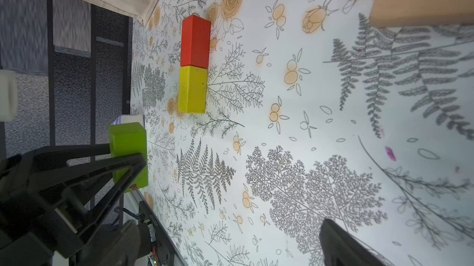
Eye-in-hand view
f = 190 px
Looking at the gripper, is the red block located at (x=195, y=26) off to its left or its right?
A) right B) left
B

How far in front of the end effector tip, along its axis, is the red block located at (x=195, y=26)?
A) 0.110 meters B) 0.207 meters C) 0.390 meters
B

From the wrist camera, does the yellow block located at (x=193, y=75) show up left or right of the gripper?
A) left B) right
A

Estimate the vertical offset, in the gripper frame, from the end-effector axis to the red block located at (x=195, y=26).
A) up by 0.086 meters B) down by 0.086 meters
A

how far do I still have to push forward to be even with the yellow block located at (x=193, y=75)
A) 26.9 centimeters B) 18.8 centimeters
B

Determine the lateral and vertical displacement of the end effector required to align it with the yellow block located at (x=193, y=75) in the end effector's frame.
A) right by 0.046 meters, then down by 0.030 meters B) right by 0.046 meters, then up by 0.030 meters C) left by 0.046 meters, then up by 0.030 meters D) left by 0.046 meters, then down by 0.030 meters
C

